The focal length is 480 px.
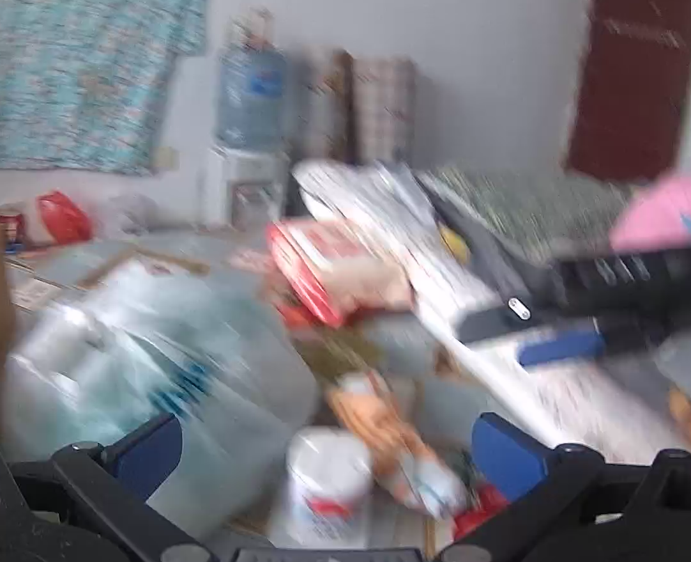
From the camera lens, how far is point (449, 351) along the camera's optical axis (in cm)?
48.3

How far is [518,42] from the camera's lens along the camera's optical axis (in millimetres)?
2170

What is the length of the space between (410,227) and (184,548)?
0.56 meters

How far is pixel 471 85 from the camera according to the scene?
214.9 cm

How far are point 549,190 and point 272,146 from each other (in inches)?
45.33

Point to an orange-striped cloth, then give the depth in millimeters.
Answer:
[387,427], 326 millimeters

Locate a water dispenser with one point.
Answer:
(253, 126)

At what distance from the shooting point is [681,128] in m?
1.98

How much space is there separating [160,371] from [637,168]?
108.06 inches

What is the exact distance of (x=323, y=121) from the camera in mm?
1816

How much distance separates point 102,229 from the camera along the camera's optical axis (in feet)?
5.35

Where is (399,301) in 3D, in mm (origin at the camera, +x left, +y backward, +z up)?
(-60, -531, -23)

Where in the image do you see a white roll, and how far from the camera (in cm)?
[326,488], 23.9 cm

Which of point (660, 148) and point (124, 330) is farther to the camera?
point (660, 148)

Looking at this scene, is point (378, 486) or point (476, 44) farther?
point (476, 44)

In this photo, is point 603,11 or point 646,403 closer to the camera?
point 646,403

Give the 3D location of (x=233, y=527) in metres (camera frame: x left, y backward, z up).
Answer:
(0.070, -0.264, -0.154)

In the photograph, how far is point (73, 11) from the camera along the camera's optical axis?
4.325 ft

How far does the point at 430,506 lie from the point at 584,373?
197 millimetres

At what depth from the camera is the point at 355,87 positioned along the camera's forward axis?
5.997 ft
